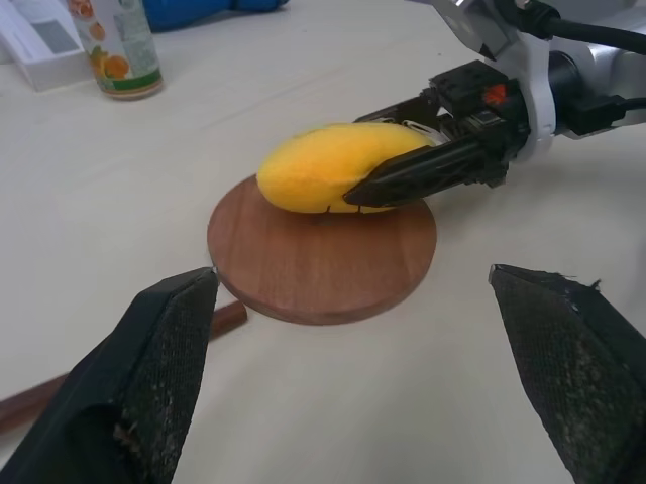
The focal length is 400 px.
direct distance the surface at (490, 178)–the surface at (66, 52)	17.5 inches
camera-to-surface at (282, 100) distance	15.3 inches
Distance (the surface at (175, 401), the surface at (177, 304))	0.7 inches
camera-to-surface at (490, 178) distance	8.5 inches
